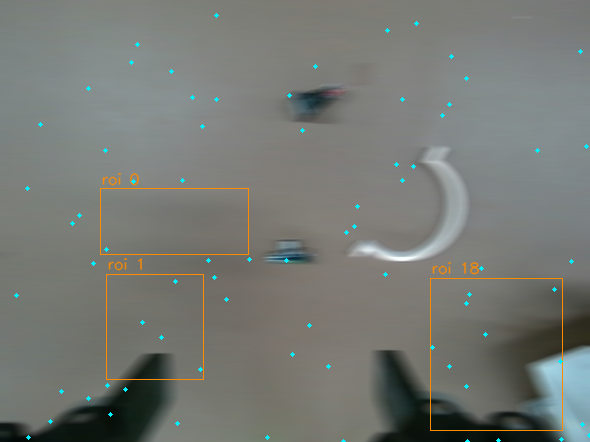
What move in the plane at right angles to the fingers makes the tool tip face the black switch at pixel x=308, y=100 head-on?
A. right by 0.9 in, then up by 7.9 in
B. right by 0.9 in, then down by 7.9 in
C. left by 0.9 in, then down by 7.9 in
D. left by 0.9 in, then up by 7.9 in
A
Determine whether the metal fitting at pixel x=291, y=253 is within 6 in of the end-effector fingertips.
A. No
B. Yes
A
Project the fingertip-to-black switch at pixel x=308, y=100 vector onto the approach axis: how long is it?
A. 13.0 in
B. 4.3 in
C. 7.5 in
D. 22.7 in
A
